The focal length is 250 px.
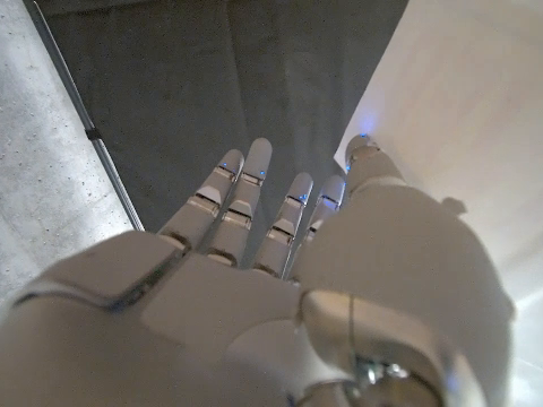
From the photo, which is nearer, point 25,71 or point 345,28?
point 345,28

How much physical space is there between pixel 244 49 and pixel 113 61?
0.921ft

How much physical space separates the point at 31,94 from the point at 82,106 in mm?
85

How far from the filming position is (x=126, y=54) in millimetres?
528

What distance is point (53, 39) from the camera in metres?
0.541

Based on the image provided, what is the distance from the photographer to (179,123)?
58.0 centimetres

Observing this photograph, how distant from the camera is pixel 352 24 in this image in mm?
430

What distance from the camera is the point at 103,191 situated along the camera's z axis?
0.745 m

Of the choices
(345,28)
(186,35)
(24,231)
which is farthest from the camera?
(24,231)

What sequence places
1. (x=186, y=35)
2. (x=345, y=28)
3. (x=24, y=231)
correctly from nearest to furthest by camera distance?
(x=345, y=28), (x=186, y=35), (x=24, y=231)

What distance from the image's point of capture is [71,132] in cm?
64.8

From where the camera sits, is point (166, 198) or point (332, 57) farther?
point (166, 198)

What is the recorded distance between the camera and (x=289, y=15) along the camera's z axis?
0.442 metres

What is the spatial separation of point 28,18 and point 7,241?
41.1cm

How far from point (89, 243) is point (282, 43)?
0.677m

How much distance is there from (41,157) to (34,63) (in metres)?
0.182

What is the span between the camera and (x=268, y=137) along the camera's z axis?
0.555 meters

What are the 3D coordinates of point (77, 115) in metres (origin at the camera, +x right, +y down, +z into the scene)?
(-0.491, -0.204, 0.666)

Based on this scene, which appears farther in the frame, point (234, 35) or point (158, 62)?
point (158, 62)

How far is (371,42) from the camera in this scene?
43.7cm

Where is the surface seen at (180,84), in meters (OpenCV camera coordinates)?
(-0.187, -0.227, 0.536)

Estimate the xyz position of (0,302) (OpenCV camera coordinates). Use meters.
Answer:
(-0.530, 0.181, 0.508)

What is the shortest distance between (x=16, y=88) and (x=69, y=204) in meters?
0.242
